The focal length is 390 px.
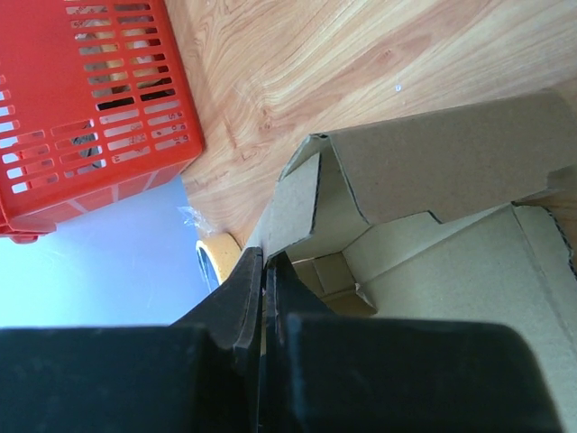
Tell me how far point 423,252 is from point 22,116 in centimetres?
39.3

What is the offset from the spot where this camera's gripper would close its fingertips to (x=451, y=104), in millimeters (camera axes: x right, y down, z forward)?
(78, -60, 3)

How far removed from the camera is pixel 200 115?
45.8 centimetres

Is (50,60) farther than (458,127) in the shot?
Yes

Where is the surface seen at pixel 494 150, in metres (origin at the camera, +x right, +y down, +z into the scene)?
(0.054, -0.017, 0.104)

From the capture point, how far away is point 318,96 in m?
0.228

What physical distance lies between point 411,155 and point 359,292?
151 millimetres

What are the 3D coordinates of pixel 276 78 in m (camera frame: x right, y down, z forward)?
(-0.009, -0.095, 0.266)

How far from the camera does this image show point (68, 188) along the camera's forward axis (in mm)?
388

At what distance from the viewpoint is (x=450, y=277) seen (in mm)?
171

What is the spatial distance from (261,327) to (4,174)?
38.8 centimetres

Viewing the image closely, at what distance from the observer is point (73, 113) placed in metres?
0.391

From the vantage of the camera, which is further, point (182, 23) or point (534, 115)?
point (182, 23)

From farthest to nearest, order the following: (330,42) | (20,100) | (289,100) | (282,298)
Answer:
(20,100) → (289,100) → (330,42) → (282,298)

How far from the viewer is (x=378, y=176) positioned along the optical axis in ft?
0.313

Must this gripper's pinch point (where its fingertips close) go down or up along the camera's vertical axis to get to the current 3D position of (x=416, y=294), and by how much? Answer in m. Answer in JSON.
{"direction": "down", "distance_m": 0.021}

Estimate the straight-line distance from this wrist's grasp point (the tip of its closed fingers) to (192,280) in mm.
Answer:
617

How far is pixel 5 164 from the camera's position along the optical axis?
35.6cm

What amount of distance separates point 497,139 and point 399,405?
0.311ft

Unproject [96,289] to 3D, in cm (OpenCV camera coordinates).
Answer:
(-34.1, 12.9, 66.2)

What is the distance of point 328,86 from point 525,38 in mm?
109

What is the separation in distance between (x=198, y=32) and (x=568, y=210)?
0.360 meters

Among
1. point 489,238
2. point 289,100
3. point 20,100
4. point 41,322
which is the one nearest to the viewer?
point 489,238

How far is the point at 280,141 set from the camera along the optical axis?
288 mm

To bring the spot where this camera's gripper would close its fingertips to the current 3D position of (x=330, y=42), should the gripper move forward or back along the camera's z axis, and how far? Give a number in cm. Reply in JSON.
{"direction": "forward", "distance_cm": 5.5}

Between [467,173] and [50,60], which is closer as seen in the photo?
[467,173]

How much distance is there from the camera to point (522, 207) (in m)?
0.135
